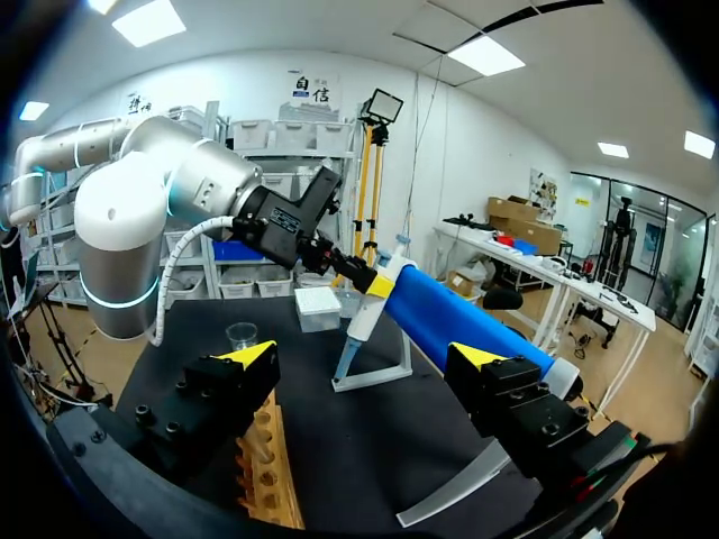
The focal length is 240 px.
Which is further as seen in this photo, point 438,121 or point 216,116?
point 438,121

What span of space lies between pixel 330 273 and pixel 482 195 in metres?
2.323

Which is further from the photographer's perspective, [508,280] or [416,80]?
[508,280]

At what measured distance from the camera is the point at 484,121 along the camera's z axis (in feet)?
8.467

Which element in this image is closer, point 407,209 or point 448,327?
point 448,327

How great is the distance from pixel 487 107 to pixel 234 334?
148.06 inches

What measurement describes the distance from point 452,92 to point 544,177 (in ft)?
8.212

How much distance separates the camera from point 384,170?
238.3 cm

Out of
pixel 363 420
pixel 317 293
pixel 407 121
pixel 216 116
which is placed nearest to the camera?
pixel 363 420

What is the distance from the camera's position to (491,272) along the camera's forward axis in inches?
107.82

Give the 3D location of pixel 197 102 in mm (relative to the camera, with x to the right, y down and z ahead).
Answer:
(-1668, -1596, 1500)

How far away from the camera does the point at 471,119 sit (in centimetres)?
251.1

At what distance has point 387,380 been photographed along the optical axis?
0.429 meters

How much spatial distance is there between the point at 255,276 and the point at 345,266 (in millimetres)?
2006

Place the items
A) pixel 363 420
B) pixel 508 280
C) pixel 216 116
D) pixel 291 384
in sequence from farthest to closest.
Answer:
pixel 508 280
pixel 216 116
pixel 291 384
pixel 363 420

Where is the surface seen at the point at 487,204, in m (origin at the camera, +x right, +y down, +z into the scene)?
(1.757, -0.828, 3.007)

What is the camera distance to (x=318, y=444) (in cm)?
28.3

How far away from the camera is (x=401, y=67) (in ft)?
6.665

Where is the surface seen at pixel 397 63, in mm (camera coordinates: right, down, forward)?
(370, -2257, 1959)

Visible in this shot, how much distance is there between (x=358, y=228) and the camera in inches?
69.36

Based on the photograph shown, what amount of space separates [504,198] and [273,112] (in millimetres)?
3321

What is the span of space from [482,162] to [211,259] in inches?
132.20

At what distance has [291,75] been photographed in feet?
5.712
